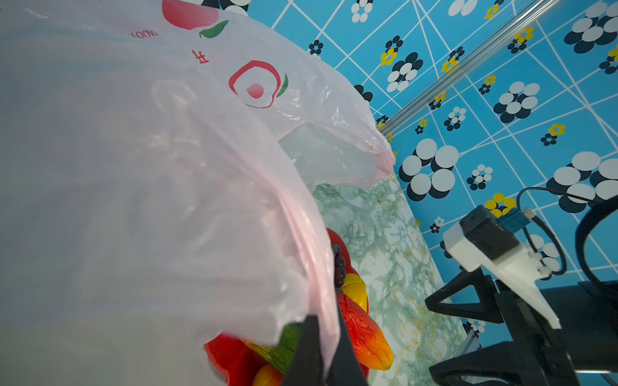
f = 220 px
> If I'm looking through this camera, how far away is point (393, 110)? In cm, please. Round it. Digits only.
89
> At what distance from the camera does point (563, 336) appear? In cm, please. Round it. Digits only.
17
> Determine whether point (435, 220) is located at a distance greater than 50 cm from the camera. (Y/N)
Y.
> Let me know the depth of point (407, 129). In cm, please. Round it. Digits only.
91
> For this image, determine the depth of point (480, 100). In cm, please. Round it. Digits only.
73
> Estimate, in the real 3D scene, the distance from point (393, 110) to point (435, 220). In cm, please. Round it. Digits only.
43
